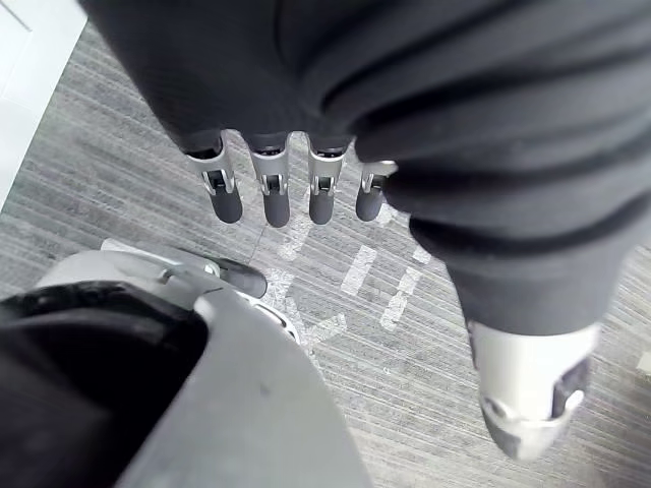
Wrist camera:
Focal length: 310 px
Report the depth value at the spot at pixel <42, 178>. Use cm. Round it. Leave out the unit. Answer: 51
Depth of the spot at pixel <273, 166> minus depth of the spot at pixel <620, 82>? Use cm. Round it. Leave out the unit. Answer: 11
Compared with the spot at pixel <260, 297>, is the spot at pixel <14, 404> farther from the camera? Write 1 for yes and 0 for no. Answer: 0
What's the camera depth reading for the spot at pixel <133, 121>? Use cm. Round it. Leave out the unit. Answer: 53
